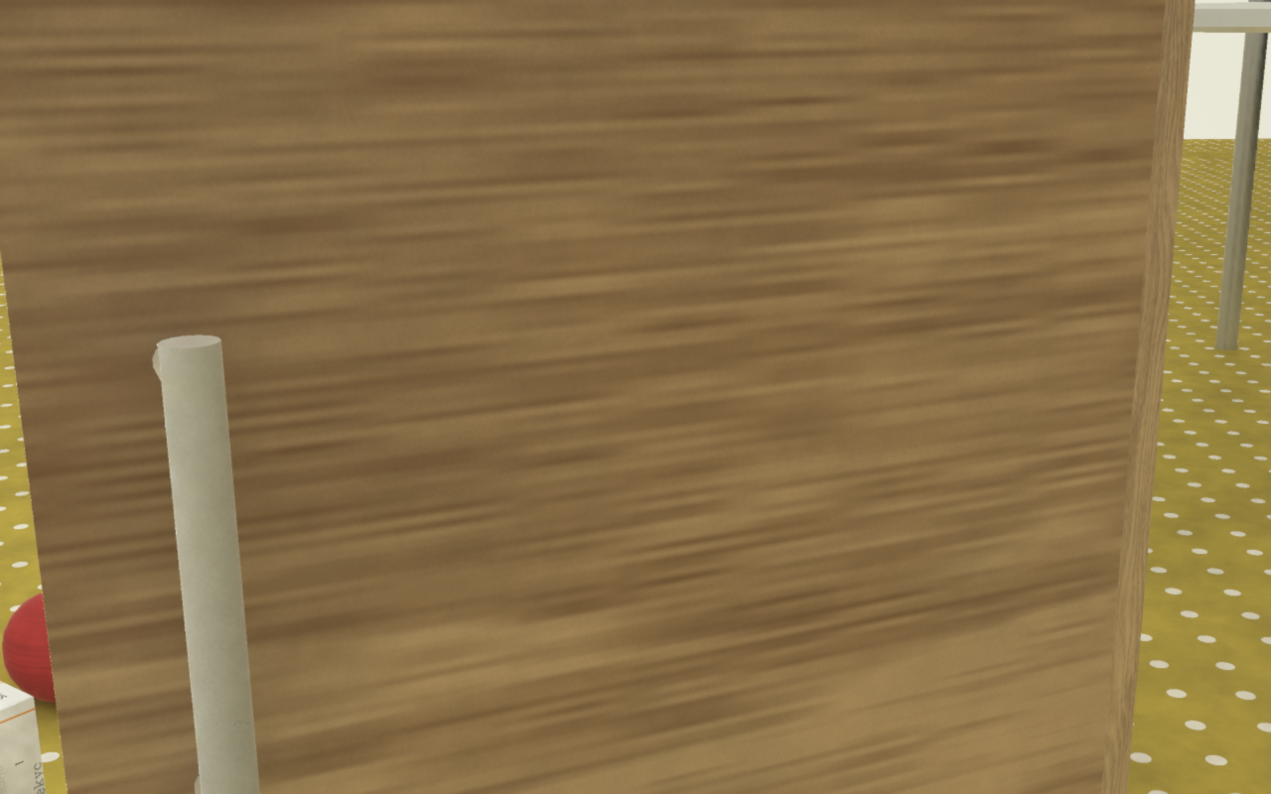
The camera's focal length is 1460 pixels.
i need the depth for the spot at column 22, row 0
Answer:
26.5 cm.
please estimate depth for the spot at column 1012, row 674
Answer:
40.3 cm.
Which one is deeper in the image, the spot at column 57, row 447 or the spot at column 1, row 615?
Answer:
The spot at column 1, row 615.
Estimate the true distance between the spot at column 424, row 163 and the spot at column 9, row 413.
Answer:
160.9 cm.
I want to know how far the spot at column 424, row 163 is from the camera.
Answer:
30.2 cm.
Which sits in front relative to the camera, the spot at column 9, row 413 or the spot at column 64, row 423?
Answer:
The spot at column 64, row 423.
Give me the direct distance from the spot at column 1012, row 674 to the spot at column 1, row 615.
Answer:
97.6 cm.
